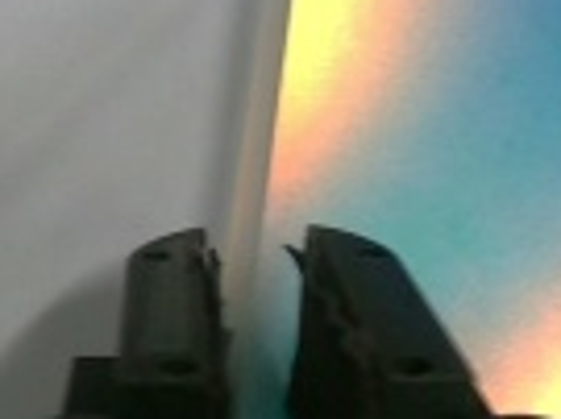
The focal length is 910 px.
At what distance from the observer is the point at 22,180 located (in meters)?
0.118

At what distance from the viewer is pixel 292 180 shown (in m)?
0.123

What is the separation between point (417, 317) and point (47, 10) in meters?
0.075

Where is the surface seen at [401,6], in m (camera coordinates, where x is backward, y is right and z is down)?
(-0.136, 0.017, -0.029)

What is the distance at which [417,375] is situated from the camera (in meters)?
0.075

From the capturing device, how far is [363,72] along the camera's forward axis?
13.1 centimetres

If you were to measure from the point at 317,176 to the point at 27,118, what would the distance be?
0.040 meters

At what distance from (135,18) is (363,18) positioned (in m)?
0.033

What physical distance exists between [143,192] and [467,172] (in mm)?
44

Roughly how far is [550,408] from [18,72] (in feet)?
0.272

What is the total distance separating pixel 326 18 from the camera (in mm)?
133

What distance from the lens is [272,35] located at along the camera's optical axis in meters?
0.131

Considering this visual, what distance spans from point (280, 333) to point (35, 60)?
0.054 metres

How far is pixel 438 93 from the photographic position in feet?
0.430

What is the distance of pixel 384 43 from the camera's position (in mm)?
133

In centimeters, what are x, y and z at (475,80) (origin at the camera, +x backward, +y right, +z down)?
(-13.3, 2.7, -1.8)

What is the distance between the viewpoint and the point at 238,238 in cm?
11.6

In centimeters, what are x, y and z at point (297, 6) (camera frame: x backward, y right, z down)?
(-13.4, 0.2, -2.9)
